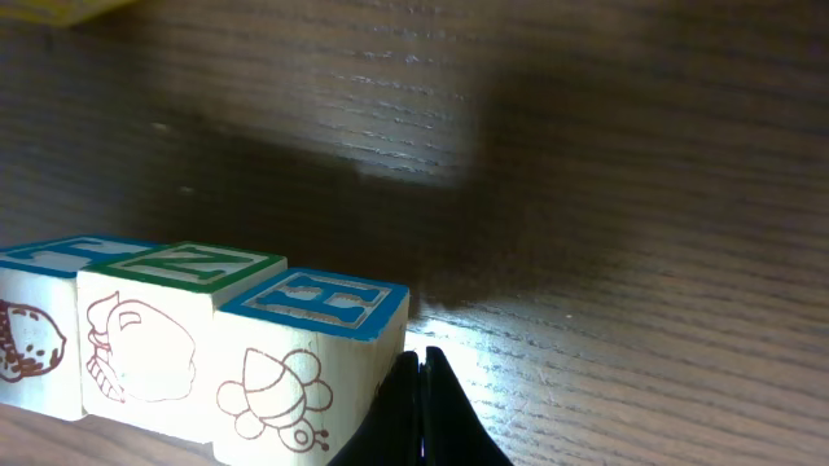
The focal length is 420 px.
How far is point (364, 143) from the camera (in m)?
0.101
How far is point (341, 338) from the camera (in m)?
0.075
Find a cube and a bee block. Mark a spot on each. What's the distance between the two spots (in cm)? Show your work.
Cube: at (42, 266), depth ≈ 8.9 cm
Bee block: at (308, 332), depth ≈ 7.6 cm
Offset in the image plane ≈ 6.1 cm
Depth offset = 8.9 - 7.6 = 1.3 cm
Total distance = √(offset in the image plane² + depth offset²) = √(6.1² + 1.3²) = 6.2 cm
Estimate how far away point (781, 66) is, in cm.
8.2
